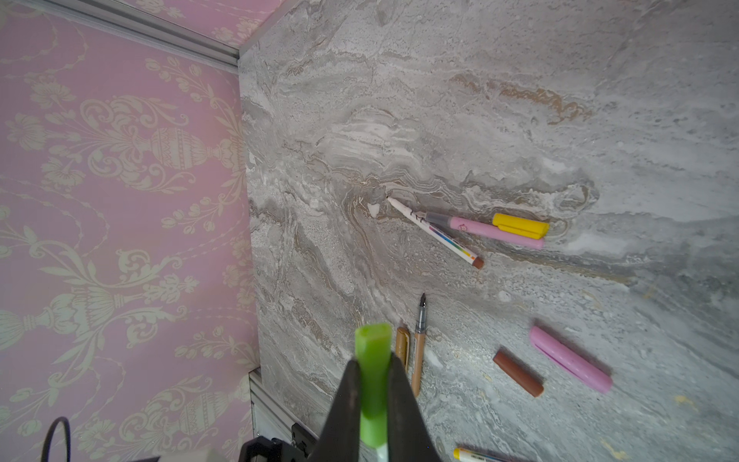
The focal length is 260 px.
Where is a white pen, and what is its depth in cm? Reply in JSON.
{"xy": [470, 257], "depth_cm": 25.3}
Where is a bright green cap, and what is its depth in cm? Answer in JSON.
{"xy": [373, 335], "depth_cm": 9.0}
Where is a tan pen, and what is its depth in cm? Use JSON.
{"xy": [422, 303], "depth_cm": 29.6}
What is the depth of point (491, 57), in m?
0.235
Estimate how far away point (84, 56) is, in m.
0.447
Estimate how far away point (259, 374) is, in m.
0.657
